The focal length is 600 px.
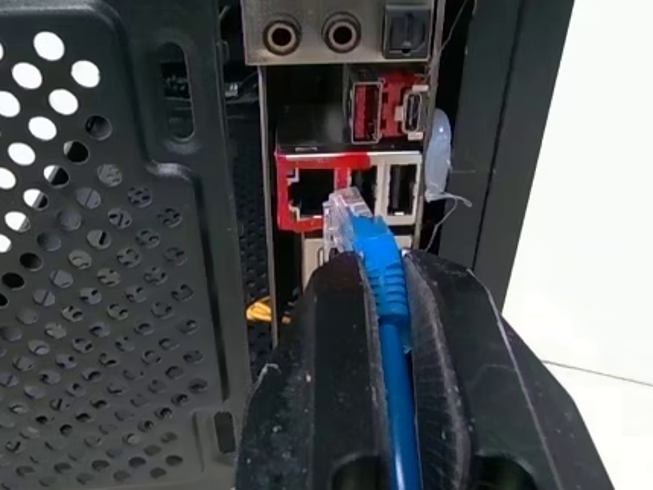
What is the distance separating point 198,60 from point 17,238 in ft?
0.196

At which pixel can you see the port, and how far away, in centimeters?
(309, 190), 13.5 centimeters

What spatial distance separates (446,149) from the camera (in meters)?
0.137

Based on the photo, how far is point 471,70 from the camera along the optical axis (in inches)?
4.93

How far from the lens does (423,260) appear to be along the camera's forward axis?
0.088 metres

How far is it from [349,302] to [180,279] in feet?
0.249

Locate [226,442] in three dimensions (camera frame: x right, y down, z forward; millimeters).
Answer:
(-30, 59, 183)

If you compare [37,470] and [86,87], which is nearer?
[86,87]

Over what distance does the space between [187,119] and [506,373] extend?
86mm

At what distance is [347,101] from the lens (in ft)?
0.419

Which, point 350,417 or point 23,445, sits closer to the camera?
point 350,417

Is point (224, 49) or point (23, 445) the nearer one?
point (224, 49)

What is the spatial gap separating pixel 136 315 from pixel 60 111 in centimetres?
5.5

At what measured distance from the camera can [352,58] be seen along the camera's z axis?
12.1 centimetres

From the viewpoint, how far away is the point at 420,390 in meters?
0.074

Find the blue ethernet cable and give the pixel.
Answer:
(385, 308)

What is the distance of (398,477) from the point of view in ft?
0.235

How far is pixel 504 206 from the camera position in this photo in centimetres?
14.7

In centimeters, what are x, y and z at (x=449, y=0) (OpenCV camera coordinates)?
(2.6, -5.1, 12.4)
